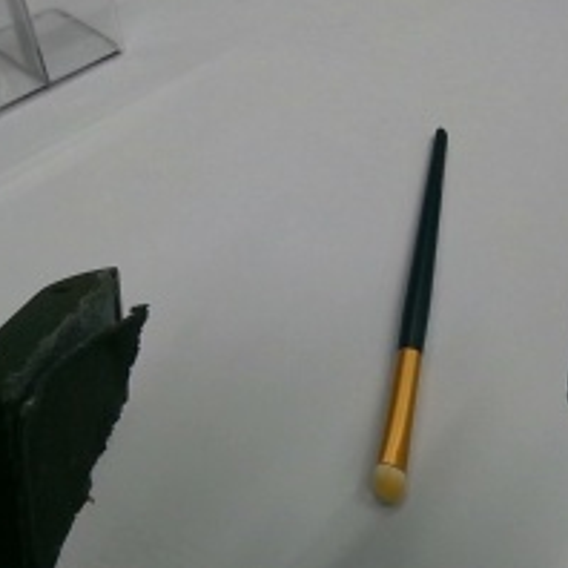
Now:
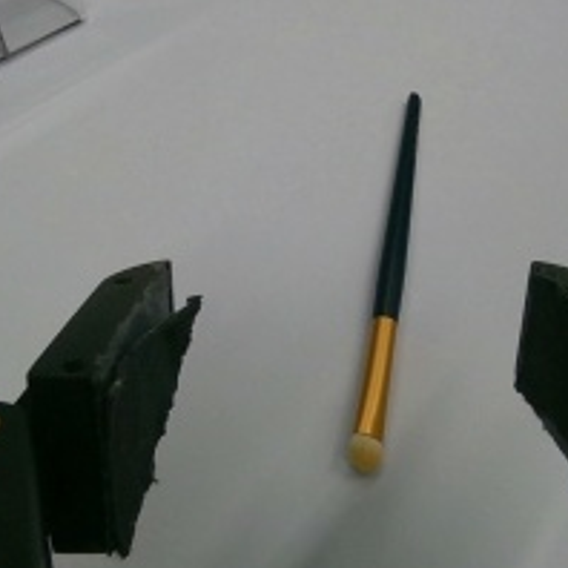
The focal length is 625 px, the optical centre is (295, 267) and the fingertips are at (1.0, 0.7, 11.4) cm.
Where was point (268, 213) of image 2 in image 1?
[291, 241]
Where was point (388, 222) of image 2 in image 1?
[414, 253]
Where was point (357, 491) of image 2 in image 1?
[379, 521]
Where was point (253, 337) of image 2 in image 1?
[273, 362]
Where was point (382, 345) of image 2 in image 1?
[407, 377]
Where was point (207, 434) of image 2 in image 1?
[206, 456]
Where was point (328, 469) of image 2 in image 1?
[348, 497]
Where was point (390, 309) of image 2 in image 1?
[415, 341]
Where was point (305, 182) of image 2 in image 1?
[331, 212]
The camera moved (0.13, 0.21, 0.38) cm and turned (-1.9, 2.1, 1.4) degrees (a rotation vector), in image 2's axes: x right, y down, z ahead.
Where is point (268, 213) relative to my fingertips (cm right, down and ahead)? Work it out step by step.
Match in image 1: (291, 241)
Lens distortion: small
Without the rotation = (291, 241) rotated by (1.9, -2.1, -1.4) degrees = (267, 221)
Parallax in y = 221 - 213 = 8 px, too small to triangulate
Depth by eye ≈ 21.1 cm
Right of the camera = (x - centre x) · depth / focal length = (268 - 295) · 21.1 / 625 = -0.9 cm
Down from the camera = (y - centre y) · depth / focal length = (213 - 267) · 21.1 / 625 = -1.8 cm
Offset = (right, down, depth) - fingertips = (-0.9, -1.8, 21.1) - (1.0, 0.7, 11.4) = (-1.9, -2.5, 9.7) cm
Is that point where the fingertips would close? no
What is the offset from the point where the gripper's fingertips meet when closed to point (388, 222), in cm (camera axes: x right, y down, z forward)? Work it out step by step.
Match in image 1: (414, 253)
Lens distortion: small
Without the rotation = (414, 253) rotated by (1.9, -2.1, -1.4) degrees = (390, 230)
Parallax in y = 230 - 222 = 8 px, too small to triangulate
Depth by eye ≈ 20.5 cm
Right of the camera = (x - centre x) · depth / focal length = (388 - 295) · 20.5 / 625 = 3.1 cm
Down from the camera = (y - centre y) · depth / focal length = (222 - 267) · 20.5 / 625 = -1.5 cm
Offset = (right, down, depth) - fingertips = (3.1, -1.5, 20.5) - (1.0, 0.7, 11.4) = (2.1, -2.2, 9.1) cm
Is that point where the fingertips would close? no
